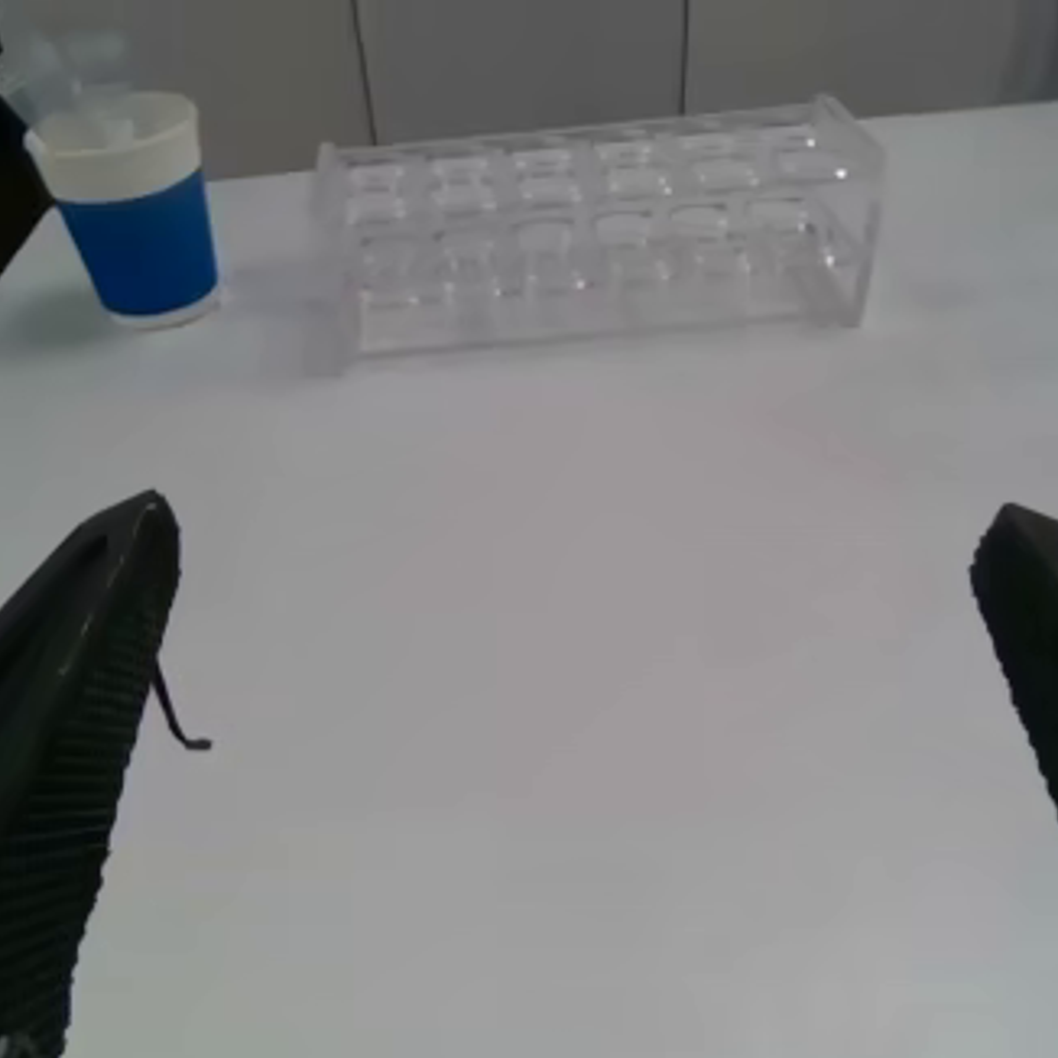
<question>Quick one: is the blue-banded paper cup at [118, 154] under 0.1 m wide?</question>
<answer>Yes.</answer>
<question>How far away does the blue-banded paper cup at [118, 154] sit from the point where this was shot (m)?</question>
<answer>0.454 m.</answer>
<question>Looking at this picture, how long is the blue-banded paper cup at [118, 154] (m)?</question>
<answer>0.103 m.</answer>
